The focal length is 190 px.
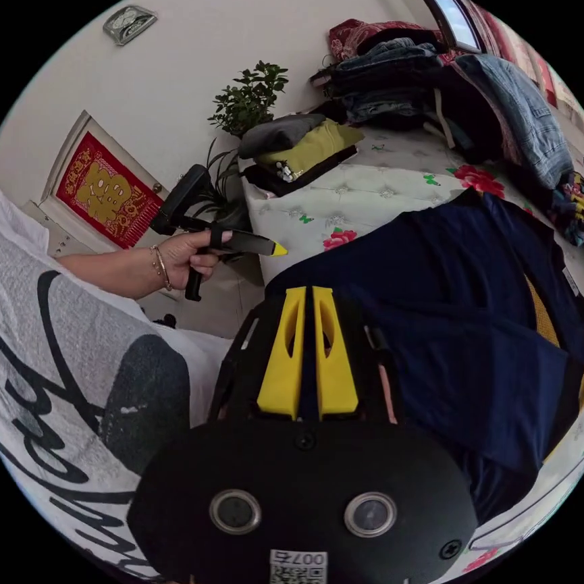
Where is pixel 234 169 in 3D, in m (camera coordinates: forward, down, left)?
(1.103, -0.834, 0.396)

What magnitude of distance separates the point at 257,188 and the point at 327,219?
0.372 metres

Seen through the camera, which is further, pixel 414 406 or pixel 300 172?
pixel 300 172

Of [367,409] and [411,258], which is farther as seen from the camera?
[411,258]

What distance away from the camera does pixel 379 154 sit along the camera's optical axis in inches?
19.88

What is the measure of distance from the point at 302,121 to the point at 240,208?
103.9 cm

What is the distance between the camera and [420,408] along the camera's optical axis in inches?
7.40

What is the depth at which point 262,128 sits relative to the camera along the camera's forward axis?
1.486 ft

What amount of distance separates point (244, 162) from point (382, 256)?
1073 mm

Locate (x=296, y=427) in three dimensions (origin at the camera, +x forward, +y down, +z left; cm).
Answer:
(4.7, 4.0, -0.1)

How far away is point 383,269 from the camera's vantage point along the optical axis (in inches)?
12.20

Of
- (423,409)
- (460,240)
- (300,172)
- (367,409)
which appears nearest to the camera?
(367,409)

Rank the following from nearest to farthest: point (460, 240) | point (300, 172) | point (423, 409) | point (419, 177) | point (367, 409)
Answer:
point (367, 409) < point (423, 409) < point (460, 240) < point (419, 177) < point (300, 172)

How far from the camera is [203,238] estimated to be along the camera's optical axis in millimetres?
235

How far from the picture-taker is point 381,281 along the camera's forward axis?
0.301 meters

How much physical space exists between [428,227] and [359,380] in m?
0.371

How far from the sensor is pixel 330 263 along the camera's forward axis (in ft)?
1.207

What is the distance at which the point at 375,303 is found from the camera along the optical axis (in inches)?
11.24

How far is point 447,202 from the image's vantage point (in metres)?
0.325

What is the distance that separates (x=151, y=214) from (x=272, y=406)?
2.009m

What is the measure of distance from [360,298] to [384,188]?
0.333 metres

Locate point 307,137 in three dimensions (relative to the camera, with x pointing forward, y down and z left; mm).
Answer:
(460, -467, -43)

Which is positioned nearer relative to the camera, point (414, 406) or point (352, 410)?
point (352, 410)
